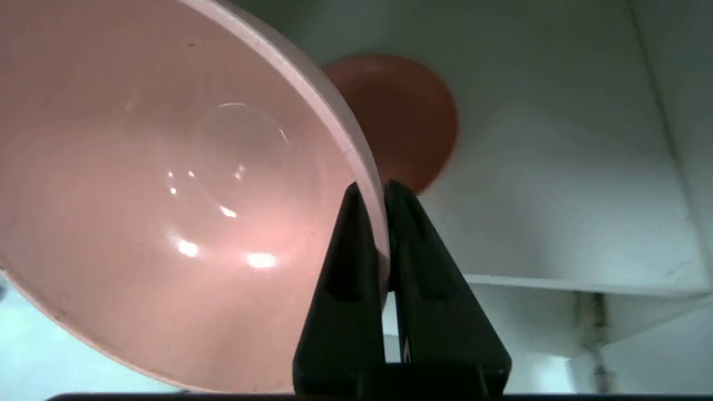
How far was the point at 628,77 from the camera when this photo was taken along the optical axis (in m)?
0.260

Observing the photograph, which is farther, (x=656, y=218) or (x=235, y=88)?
(x=656, y=218)

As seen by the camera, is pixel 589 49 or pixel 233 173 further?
pixel 589 49

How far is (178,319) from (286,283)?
0.051m

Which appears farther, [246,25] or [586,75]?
[586,75]

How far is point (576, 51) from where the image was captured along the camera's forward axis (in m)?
0.279

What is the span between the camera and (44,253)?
144 millimetres

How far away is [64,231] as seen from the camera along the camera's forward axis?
149mm

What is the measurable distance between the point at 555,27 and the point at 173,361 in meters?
0.346

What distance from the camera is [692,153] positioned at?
0.719 ft

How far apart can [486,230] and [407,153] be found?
84 millimetres

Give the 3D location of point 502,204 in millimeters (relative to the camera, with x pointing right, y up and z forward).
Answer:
(105, -3, 256)

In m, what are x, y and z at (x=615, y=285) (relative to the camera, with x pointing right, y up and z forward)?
(0.160, -0.052, 0.219)

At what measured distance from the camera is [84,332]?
0.482ft

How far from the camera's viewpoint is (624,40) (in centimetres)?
27.1

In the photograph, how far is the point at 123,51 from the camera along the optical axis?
129 millimetres

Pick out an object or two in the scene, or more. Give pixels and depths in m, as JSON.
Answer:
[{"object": "red bowl", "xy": [403, 117], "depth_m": 0.302}]
